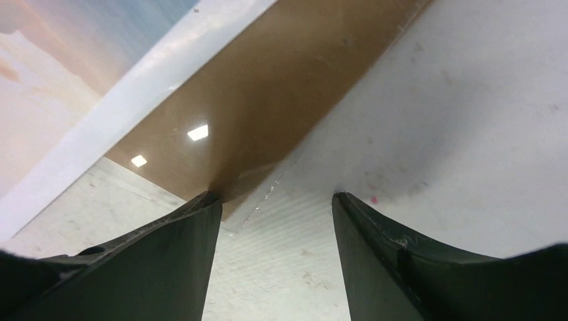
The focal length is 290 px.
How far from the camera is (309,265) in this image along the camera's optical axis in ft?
0.588

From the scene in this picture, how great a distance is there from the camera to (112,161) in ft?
0.462

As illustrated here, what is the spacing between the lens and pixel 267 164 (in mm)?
141

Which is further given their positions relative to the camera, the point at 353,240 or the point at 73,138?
the point at 73,138

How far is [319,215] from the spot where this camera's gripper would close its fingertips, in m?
0.027

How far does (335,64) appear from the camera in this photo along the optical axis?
0.115 metres

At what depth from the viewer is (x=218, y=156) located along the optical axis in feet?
0.453

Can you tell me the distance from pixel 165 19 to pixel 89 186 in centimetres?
9.9

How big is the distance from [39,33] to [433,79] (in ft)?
0.515

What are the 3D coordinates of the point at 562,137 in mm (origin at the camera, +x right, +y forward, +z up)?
(128, 130, 10)

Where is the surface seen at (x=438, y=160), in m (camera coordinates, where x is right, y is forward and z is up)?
(0.075, 0.139, 0.000)

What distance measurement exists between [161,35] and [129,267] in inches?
3.41

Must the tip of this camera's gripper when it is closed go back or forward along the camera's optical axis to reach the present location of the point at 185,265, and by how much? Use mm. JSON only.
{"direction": "back", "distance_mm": 53}

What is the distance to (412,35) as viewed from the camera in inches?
4.35

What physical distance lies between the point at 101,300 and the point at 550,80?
16.9 cm

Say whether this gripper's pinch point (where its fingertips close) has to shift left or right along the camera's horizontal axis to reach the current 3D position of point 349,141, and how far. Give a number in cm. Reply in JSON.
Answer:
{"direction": "right", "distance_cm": 3.4}

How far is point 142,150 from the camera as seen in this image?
137 mm

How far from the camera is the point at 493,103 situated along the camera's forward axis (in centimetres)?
12.3

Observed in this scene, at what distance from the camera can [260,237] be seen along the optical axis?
16.8 cm

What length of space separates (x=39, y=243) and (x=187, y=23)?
0.168 metres

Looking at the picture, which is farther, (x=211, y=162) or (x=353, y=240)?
(x=211, y=162)

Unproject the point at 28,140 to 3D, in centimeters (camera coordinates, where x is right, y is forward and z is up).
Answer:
(-11.9, 13.5, 0.9)

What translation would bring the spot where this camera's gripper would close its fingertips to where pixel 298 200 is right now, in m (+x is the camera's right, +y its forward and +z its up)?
(0.012, 0.004, -0.003)

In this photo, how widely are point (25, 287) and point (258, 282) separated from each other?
0.531 feet
